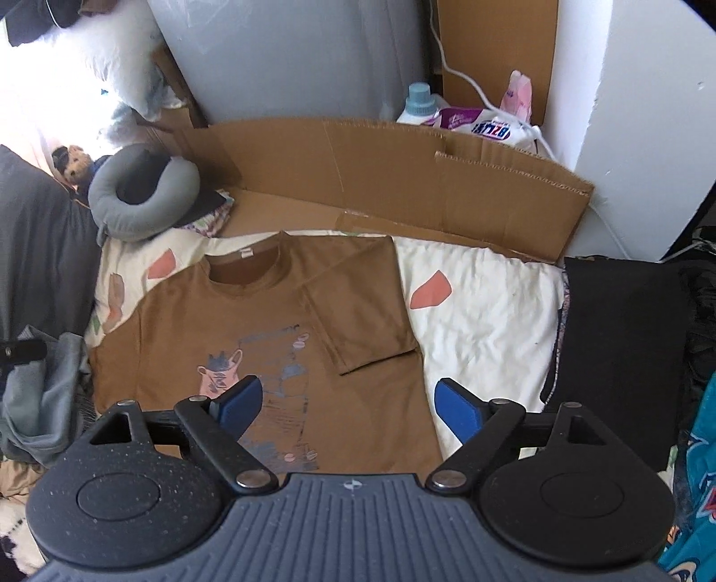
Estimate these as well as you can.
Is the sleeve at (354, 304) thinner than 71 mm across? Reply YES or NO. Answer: NO
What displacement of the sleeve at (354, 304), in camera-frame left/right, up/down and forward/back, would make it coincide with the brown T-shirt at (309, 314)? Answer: 76 mm to the left, then 17 mm down, then 7 mm forward
